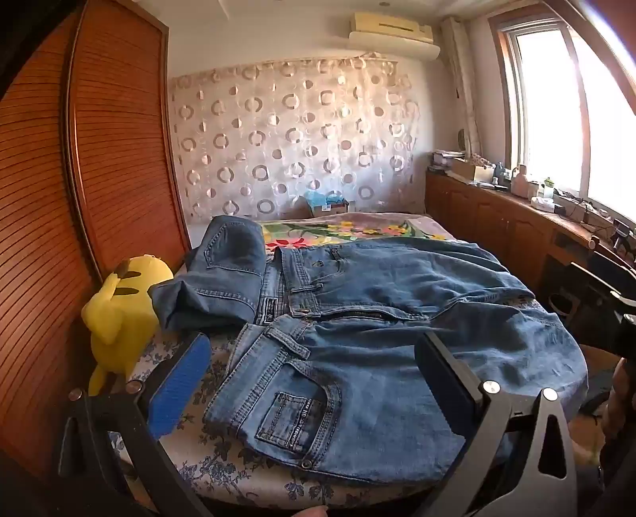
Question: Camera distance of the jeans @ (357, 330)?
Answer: 1 foot

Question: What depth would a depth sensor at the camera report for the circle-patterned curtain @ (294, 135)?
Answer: 7 feet

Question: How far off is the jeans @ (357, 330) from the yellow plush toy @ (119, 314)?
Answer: 2 feet

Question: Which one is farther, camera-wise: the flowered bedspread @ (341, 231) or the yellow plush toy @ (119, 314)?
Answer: the flowered bedspread

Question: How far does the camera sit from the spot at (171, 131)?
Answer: 6 feet

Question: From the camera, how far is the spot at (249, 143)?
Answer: 6 feet

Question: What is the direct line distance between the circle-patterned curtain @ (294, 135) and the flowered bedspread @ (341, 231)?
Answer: 4 feet

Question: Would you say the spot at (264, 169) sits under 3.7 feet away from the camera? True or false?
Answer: false

